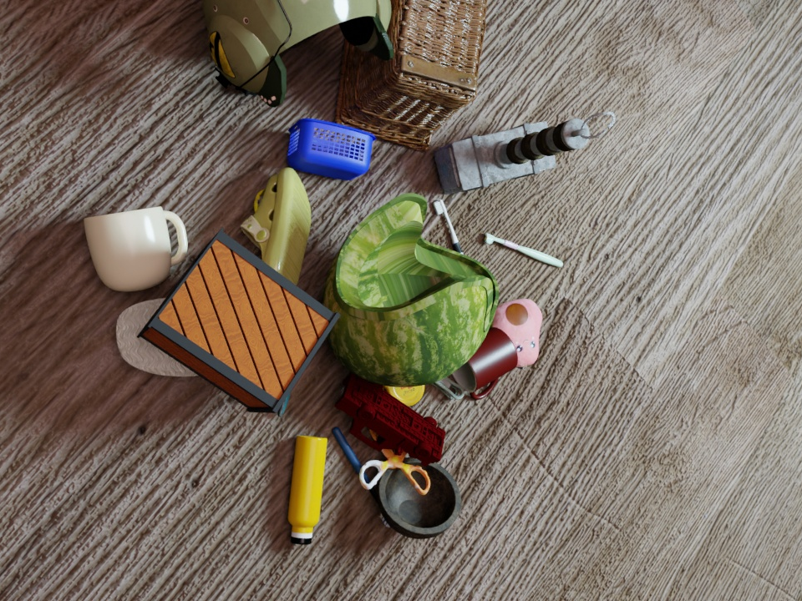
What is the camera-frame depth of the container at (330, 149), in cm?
109.4
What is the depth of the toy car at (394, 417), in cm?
109.3
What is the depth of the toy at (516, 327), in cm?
122.0
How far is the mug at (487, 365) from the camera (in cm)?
118.4
